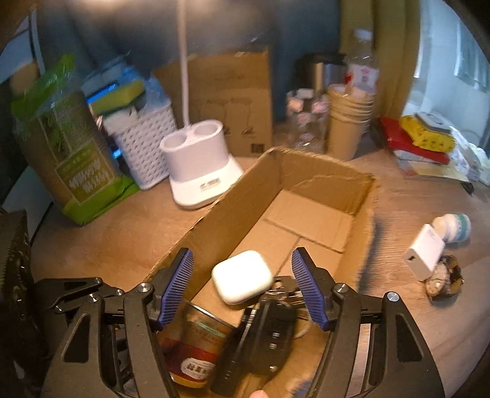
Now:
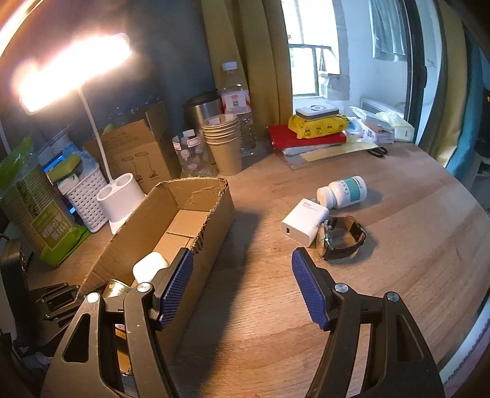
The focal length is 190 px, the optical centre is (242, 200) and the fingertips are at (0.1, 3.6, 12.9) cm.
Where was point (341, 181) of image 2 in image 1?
[457, 216]
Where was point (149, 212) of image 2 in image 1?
[251, 190]
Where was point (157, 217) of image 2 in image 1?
[257, 197]
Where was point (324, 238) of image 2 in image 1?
[444, 280]
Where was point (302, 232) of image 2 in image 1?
[425, 265]
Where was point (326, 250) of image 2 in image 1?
[438, 291]
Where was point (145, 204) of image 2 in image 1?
[249, 177]
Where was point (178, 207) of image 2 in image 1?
[281, 185]
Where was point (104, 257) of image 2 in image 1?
[180, 246]
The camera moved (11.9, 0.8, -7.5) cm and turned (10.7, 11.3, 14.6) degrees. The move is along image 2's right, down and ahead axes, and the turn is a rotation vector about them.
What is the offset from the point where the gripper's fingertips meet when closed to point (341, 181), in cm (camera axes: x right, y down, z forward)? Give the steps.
Same point in image 1: (457, 216)
Lens distortion: too large to triangulate
Depth by eye ≈ 26.0 cm
Right of the camera ≈ 15.0 cm
Down from the camera ≈ -2.9 cm
From the fingertips = (right, down, depth) − fingertips = (15.0, -2.9, 26.0) − (0.1, 3.6, 12.9) = (14.9, -6.5, 13.1) cm
Between the fingers? no
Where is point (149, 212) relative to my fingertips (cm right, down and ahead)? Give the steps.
Same point in image 1: (251, 190)
Lens distortion: too large to triangulate
Depth by eye ≈ 27.3 cm
Right of the camera ≈ -14.6 cm
Down from the camera ≈ 1.9 cm
From the fingertips = (right, down, depth) − fingertips = (-14.6, 1.9, 27.3) − (0.1, 3.6, 12.9) = (-14.7, -1.7, 14.4) cm
Between the fingers? no
